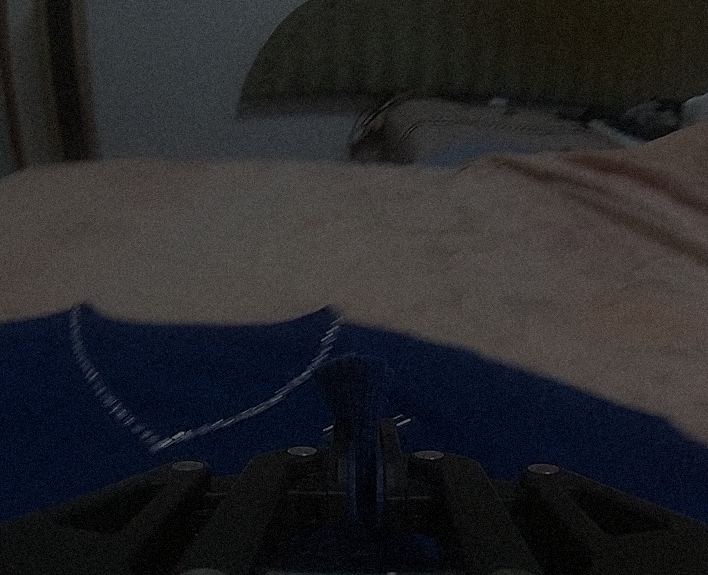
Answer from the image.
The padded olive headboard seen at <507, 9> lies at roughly 124.4 cm from the camera.
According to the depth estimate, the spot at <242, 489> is 8.0 cm from the camera.
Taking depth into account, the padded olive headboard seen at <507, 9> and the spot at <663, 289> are 116.2 cm apart.
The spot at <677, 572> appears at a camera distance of 5.1 cm.
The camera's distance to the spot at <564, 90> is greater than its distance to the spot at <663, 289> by 98.3 cm.
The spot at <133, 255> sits 44.1 cm from the camera.
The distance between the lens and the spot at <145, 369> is 30.0 cm.
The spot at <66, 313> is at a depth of 34.9 cm.
